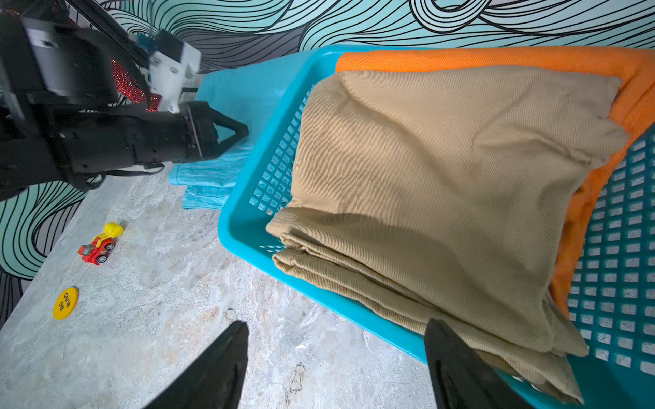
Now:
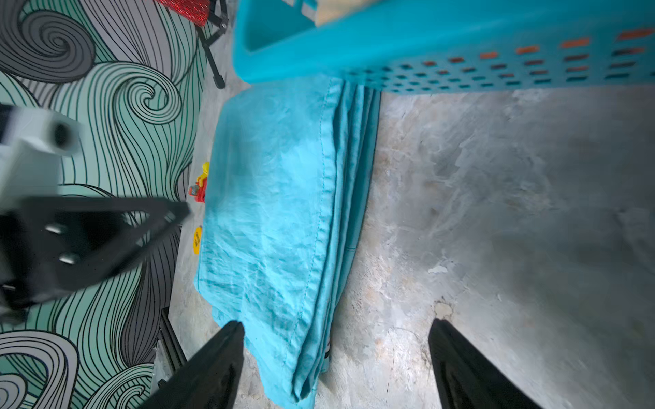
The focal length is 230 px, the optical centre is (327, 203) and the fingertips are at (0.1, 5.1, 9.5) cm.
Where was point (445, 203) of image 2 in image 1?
[309, 310]
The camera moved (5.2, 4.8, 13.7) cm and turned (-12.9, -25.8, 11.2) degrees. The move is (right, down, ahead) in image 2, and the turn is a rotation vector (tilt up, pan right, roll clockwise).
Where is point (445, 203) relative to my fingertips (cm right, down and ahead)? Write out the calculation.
In image 1: (309, 310)
Lens distortion: small, but non-square pixels can throw off triangulation
Depth ≈ 13.6 cm
Right of the camera = (x - centre x) · depth / focal length = (445 - 327) · 13.6 / 230 = 7.0 cm
Down from the camera = (y - centre y) · depth / focal length = (203 - 203) · 13.6 / 230 = 0.0 cm
Offset = (right, down, depth) - fingertips = (7.0, 0.0, 13.6) - (0.1, 5.1, 9.5) = (6.9, -5.1, 4.1) cm
Would closing now pinch that exact spot? no
